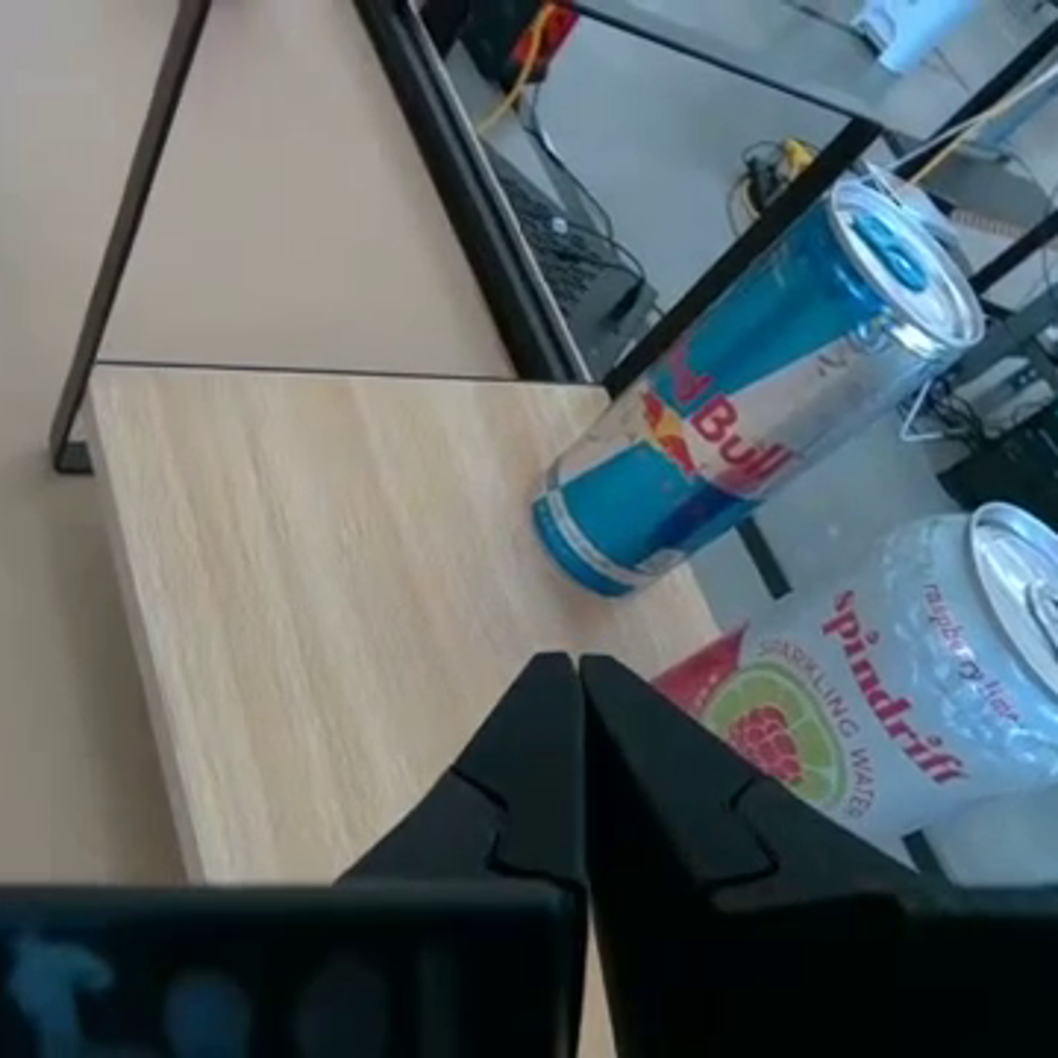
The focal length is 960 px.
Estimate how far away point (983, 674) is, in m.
0.20
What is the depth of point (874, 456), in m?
2.42
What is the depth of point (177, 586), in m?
0.24
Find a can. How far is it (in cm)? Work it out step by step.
Location: (933, 680)
Edge pixels: (840, 574), (981, 801)
Size in the image = √((981 − 840)² + (801 − 574)²) = 267 px
Actual size ≈ 5.8 cm
Distance = focal length × actual size / size in the image = 960 × 5.8 / 267 = 20.9 cm
